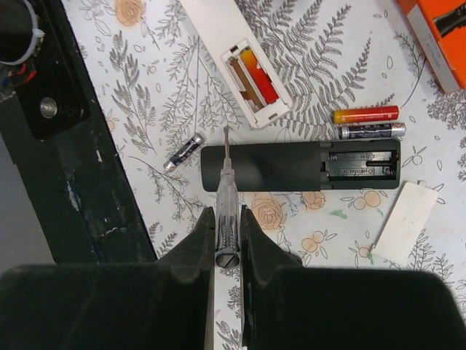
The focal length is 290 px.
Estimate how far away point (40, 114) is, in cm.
28.3
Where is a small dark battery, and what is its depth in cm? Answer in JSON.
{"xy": [196, 141], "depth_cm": 23.8}
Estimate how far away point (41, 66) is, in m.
0.274
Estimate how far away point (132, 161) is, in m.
0.265
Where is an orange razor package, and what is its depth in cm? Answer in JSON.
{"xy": [437, 21], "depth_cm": 17.2}
